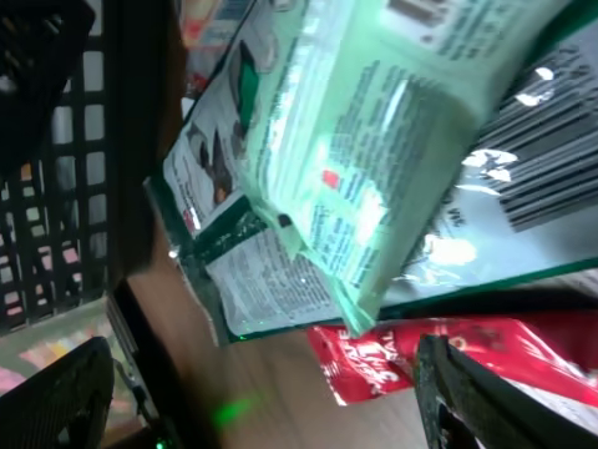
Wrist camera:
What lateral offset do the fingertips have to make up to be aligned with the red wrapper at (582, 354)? right by 8.8 centimeters
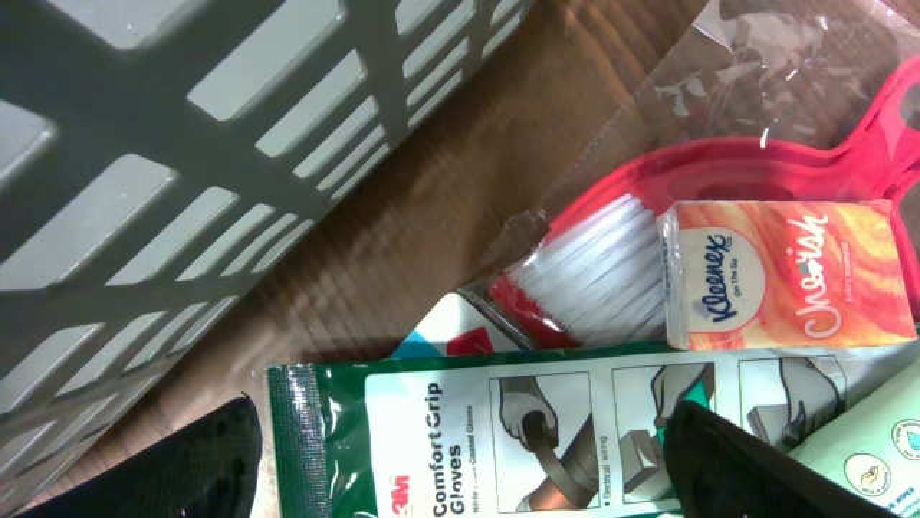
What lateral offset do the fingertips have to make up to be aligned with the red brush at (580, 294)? right by 5.0 centimeters
